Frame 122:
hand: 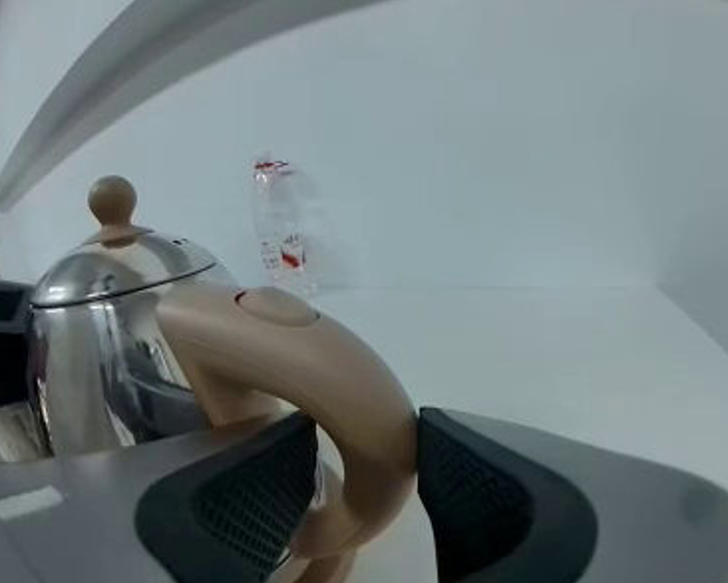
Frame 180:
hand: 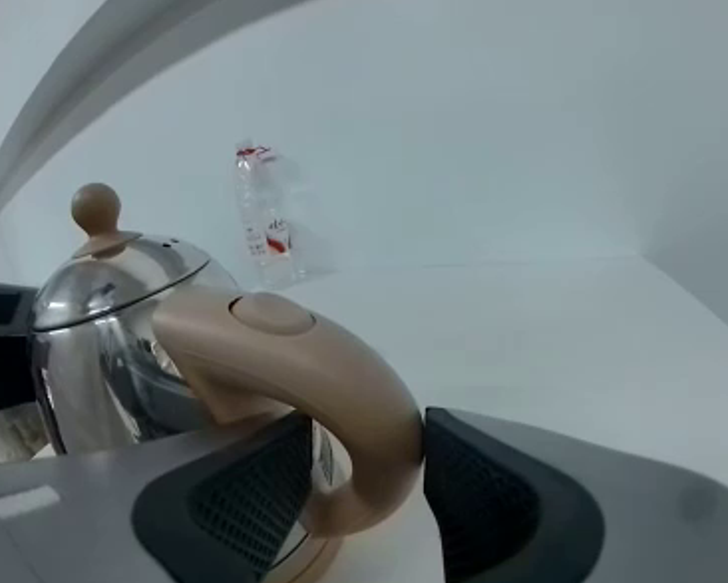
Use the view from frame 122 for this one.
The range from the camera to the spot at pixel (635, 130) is 333 millimeters.
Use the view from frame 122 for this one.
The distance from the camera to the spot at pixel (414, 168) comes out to 492 millimeters.
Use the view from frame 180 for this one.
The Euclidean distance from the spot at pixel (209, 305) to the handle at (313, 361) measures 37 millimeters.
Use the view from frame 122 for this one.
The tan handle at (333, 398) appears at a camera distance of 87 millimeters.
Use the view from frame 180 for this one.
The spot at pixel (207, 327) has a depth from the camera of 84 millimeters.
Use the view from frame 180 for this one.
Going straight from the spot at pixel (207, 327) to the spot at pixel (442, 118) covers 493 millimeters.
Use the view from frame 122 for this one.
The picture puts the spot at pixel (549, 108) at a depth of 373 millimeters.
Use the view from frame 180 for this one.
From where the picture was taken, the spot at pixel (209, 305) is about 88 millimeters away.
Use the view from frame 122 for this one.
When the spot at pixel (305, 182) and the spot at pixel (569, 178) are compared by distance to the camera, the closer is the spot at pixel (569, 178).
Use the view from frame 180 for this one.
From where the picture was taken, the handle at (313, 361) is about 83 millimeters away.
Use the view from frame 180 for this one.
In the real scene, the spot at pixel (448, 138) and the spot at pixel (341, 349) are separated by 474 millimeters, point to point.
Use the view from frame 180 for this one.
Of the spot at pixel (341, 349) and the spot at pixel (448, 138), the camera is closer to the spot at pixel (341, 349).
